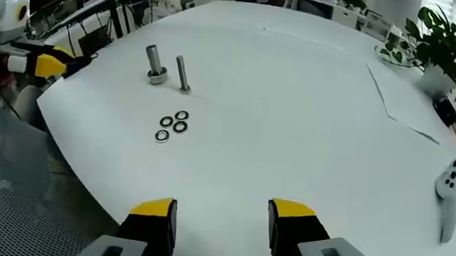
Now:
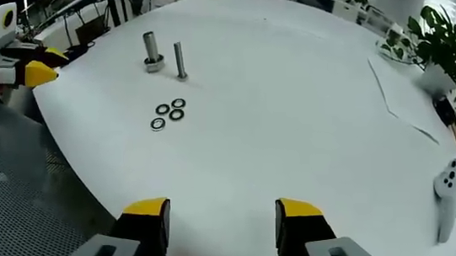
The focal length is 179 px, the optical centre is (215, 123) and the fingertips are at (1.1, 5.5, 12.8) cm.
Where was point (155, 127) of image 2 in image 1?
[159, 139]
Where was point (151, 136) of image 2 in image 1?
[154, 147]
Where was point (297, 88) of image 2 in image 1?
[297, 97]
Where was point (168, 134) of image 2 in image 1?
[172, 145]
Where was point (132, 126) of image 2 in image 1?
[136, 139]
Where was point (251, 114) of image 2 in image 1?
[252, 125]
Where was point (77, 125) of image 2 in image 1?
[82, 135]
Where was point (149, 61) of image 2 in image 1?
[152, 74]
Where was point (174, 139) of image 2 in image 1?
[177, 150]
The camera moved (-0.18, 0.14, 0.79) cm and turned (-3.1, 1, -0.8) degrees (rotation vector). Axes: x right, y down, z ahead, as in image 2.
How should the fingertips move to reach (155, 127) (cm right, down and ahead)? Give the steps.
In image 1: (159, 139)
Lens distortion: small
Corrected for the turn = (159, 139) rotated by (3.1, -1, 0.8) degrees = (156, 129)
Disparity in y = 129 - 127 = 2 px, too small to triangulate
Depth ≈ 20.7 cm
Right of the camera ≈ -7.2 cm
Down from the camera ≈ 0.5 cm
Offset = (right, down, depth) - fingertips = (-7.2, 0.5, 20.7) - (1.1, 5.5, 12.8) = (-8.3, -5.0, 7.9) cm
Between the fingers? no
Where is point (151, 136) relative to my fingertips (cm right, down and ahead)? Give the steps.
In image 1: (154, 147)
Lens distortion: small
Corrected for the turn = (154, 147) rotated by (3.1, -1, 0.8) degrees = (151, 136)
Disparity in x = 151 - 151 = 0 px, too small to triangulate
Depth ≈ 19.9 cm
Right of the camera ≈ -7.5 cm
Down from the camera ≈ 1.5 cm
Offset = (right, down, depth) - fingertips = (-7.5, 1.5, 19.9) - (1.1, 5.5, 12.8) = (-8.6, -4.0, 7.1) cm
Between the fingers? no
